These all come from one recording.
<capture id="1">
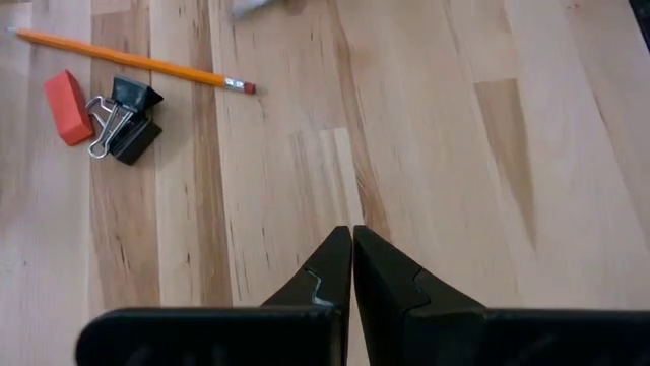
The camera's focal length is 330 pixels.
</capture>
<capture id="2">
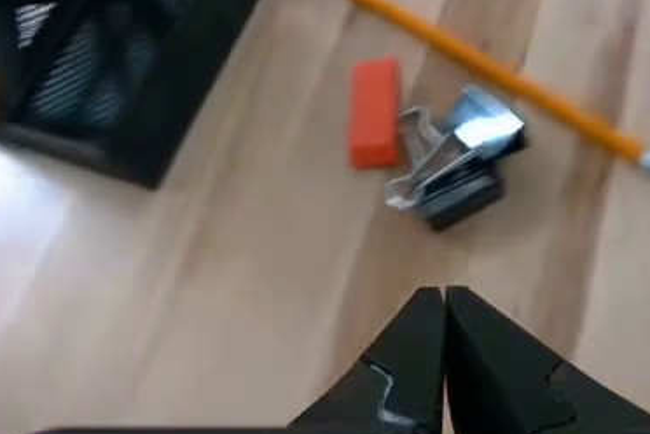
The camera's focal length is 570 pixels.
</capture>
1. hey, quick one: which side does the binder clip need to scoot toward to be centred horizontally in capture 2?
Left
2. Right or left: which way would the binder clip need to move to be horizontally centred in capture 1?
Right
